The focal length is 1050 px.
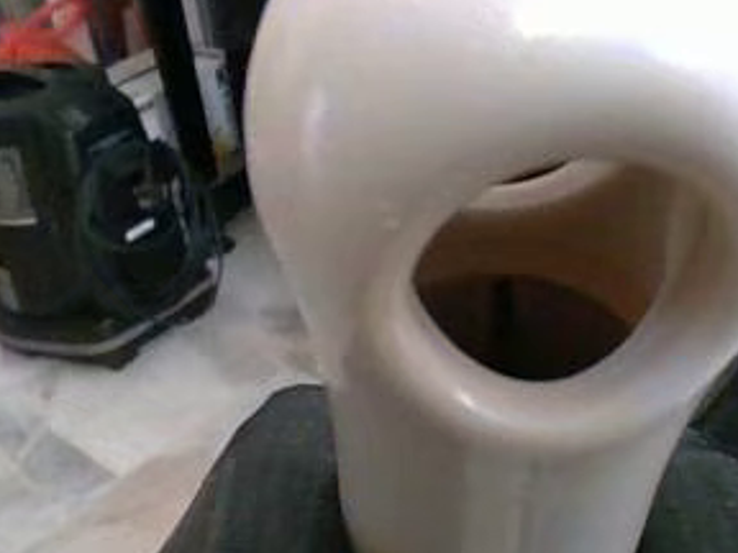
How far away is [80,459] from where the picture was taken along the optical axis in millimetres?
1323

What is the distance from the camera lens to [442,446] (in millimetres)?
60

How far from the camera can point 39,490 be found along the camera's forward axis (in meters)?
1.27

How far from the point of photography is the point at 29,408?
142.6 centimetres

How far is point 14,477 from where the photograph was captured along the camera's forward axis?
4.270 ft

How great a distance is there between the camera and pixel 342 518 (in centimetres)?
7.4

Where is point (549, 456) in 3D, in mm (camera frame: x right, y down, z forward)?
(10, 11, 59)

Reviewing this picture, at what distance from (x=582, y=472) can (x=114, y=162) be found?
1.40 metres

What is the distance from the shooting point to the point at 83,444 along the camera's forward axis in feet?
4.43

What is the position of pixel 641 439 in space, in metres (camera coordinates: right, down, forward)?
(0.016, 0.010, 0.061)

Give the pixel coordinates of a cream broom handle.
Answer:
(547, 126)

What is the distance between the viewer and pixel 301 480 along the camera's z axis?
0.08 meters
